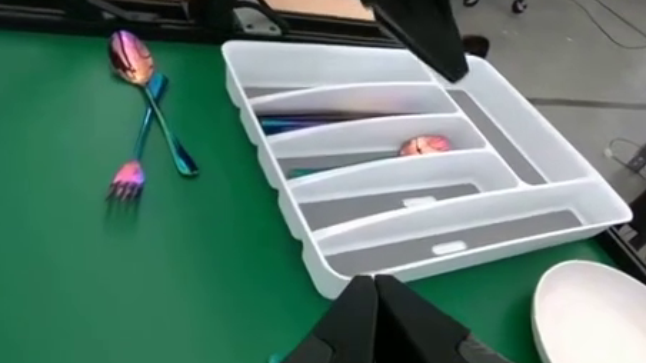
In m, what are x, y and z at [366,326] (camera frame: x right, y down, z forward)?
(0.007, 0.024, 0.075)

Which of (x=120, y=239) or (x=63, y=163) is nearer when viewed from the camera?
(x=120, y=239)

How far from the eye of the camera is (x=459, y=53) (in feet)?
1.07

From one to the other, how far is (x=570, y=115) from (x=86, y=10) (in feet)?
9.48

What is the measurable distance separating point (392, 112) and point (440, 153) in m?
0.11

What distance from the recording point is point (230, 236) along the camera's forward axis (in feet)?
1.24

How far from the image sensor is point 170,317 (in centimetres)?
31.2

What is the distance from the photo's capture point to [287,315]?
0.34 m

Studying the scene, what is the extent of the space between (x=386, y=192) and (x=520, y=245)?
13.6cm

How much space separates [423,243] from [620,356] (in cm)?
20.2

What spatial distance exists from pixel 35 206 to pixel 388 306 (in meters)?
0.34

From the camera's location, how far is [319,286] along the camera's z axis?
13.89 inches

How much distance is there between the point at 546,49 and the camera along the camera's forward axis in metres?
3.43

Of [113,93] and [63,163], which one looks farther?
[113,93]

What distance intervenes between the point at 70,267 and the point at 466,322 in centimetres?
31.0

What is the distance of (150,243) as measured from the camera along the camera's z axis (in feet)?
1.15

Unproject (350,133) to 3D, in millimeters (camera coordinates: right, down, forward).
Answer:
(29, -49, 485)

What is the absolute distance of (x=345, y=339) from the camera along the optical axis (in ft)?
0.23

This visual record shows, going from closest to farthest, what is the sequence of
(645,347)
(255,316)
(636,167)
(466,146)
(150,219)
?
(255,316) < (150,219) < (645,347) < (466,146) < (636,167)

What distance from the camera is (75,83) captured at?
45.0 cm

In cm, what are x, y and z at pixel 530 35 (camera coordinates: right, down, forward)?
(158.0, -110.9, 355.5)

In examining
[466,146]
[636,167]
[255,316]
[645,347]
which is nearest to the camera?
[255,316]

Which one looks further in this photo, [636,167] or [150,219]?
[636,167]
